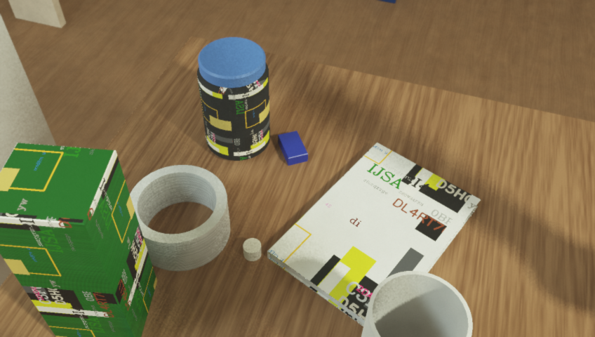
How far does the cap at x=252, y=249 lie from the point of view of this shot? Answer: 55.2 cm.
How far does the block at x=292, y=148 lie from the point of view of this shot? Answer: 64.6 cm.
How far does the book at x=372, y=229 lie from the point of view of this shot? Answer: 57.3 cm.
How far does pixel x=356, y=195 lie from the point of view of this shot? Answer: 60.2 cm.
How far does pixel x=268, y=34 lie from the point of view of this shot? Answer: 212.9 cm.
